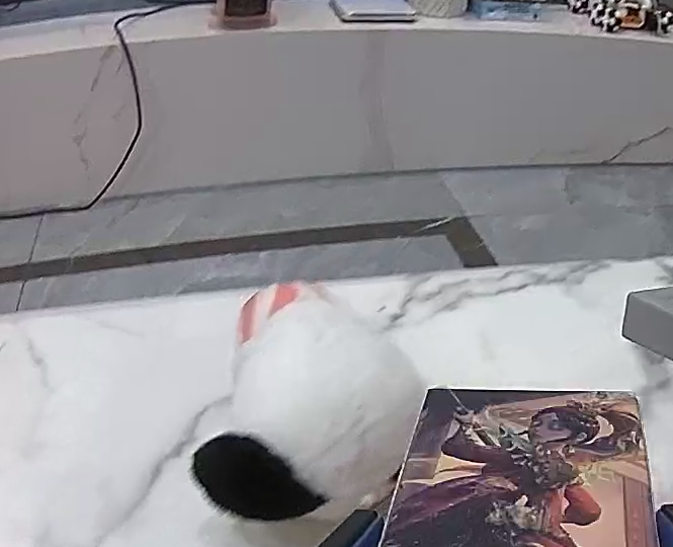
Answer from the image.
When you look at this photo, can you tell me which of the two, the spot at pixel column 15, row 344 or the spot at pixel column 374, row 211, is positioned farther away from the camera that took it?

spot at pixel column 374, row 211

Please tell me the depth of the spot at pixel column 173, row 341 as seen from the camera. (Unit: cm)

41

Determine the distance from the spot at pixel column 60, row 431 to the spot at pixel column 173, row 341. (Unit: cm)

8

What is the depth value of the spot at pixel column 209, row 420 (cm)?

36

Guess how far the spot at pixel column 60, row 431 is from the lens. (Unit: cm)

35

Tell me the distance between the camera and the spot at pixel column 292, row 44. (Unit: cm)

133

